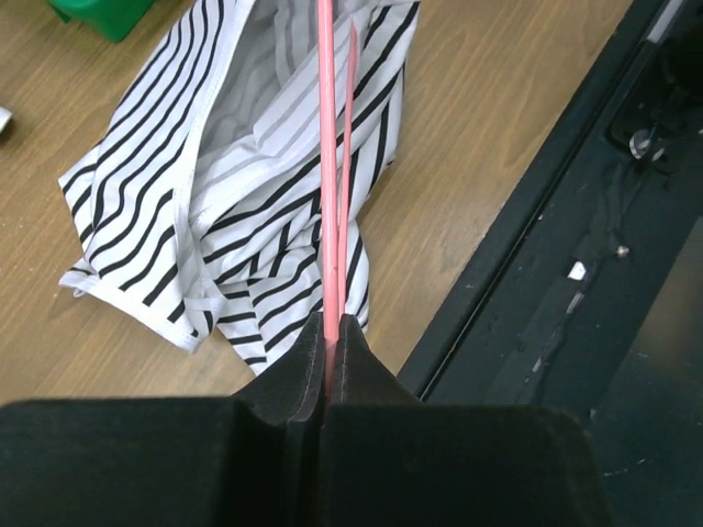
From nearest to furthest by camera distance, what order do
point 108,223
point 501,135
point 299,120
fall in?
point 108,223 < point 299,120 < point 501,135

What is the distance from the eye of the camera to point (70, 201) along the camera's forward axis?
31.7 cm

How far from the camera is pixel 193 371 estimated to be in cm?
33.0

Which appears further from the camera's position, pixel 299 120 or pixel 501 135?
pixel 501 135

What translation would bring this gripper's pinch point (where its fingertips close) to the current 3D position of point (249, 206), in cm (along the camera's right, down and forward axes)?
(-6.4, -6.0, 14.1)

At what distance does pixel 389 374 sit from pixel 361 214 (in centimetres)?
27.2

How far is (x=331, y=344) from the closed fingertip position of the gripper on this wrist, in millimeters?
37

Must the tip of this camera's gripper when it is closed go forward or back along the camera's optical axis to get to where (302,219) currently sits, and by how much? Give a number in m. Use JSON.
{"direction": "forward", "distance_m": 0.147}

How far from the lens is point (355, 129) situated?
0.985 ft

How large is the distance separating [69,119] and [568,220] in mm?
424

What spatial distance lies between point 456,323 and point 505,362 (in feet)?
0.169

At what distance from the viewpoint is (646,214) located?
0.374 meters

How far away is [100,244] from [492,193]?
0.301 metres

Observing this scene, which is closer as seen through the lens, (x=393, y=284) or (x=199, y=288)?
(x=199, y=288)

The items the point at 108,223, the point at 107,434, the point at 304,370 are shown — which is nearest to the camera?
the point at 107,434

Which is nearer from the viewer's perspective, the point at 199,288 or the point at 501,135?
the point at 199,288

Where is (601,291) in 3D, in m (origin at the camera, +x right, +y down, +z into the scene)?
(0.210, 0.019, 0.364)

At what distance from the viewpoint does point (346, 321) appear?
13.3cm

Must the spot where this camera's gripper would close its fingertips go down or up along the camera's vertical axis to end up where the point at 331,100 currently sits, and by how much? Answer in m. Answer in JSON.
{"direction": "up", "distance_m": 0.065}

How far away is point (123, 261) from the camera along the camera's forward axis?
0.266 meters

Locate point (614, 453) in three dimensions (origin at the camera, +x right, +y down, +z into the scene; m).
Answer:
(0.214, 0.152, 0.349)

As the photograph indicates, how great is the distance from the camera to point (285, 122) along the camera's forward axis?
12.40 inches

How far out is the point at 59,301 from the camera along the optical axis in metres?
0.328

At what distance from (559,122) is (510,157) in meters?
0.059

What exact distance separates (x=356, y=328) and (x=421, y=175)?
0.262 m

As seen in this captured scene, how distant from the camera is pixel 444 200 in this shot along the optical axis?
0.362 metres

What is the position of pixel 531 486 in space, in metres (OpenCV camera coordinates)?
(0.012, 0.015, 0.030)
